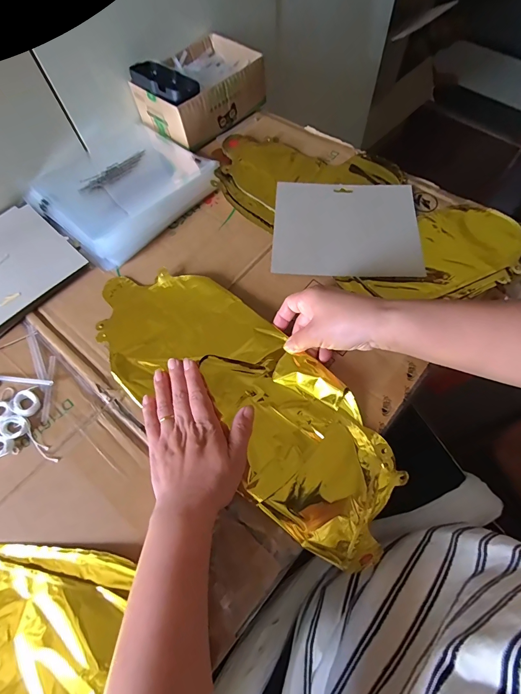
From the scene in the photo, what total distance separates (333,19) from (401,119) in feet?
1.687

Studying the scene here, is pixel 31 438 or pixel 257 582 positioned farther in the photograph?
pixel 31 438

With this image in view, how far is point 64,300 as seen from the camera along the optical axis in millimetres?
443

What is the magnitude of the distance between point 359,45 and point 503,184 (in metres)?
0.932

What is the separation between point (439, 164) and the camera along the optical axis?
175.3 cm

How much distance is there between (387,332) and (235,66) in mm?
565

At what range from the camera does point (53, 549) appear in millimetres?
317

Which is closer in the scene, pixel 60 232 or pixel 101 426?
pixel 101 426

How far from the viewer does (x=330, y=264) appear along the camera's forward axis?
435 millimetres

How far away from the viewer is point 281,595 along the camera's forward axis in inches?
16.83

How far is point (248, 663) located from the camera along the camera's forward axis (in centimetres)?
39.2

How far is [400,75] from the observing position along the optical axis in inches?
57.47

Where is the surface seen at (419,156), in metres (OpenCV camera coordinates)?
(0.845, -1.014, 1.775)

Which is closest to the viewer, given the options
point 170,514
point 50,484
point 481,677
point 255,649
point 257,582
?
point 481,677

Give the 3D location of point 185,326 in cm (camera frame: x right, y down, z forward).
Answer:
(-9.2, -2.5, 41.0)

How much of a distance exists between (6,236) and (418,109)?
6.407ft

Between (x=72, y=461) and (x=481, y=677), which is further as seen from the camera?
(x=72, y=461)

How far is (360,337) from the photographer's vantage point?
0.994 feet

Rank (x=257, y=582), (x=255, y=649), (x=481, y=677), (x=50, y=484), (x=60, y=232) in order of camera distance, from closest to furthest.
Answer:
(x=481, y=677) < (x=257, y=582) < (x=50, y=484) < (x=255, y=649) < (x=60, y=232)

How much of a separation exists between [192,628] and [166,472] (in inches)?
4.63

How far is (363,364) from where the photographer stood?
384 millimetres

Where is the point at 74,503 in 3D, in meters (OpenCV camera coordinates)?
(-0.187, 0.158, 0.337)

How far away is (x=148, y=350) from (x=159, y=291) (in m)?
0.082
